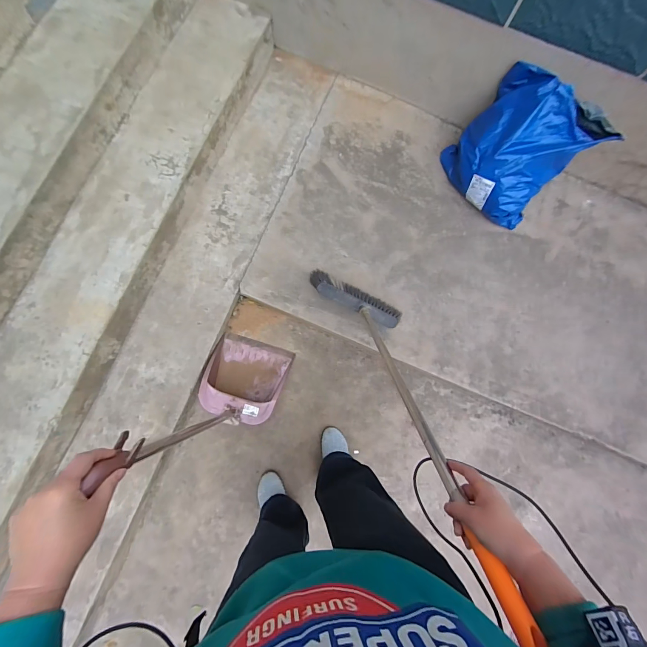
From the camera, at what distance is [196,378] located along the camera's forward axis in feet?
3.528

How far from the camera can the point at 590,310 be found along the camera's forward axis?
47.12 inches

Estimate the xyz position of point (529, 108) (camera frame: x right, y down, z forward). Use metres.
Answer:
(0.620, -0.648, 0.985)

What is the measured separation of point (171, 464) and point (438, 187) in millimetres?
1364

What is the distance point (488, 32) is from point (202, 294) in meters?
1.125

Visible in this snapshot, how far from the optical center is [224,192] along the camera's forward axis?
3.827ft

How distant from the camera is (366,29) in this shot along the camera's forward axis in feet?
3.530

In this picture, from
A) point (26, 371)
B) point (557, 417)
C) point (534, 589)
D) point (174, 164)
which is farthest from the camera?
point (557, 417)

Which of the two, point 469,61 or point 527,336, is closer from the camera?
point 469,61

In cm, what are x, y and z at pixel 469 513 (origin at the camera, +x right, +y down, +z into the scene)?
(18.0, 23.4, 40.3)

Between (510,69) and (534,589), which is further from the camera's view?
(510,69)

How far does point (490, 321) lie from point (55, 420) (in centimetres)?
140.0

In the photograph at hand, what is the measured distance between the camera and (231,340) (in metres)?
1.170

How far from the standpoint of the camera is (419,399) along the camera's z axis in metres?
1.181

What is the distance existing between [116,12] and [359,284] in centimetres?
109.9

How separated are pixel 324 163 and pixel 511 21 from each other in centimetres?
64.5

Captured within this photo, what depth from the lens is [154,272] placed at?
108.0 cm

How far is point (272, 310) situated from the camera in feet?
3.895

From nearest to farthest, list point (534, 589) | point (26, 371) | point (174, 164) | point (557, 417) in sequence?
1. point (534, 589)
2. point (26, 371)
3. point (174, 164)
4. point (557, 417)

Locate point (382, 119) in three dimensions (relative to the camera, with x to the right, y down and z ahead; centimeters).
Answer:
(22.9, -78.8, 126.4)

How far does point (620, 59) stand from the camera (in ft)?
2.923

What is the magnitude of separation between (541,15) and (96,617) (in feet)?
6.951
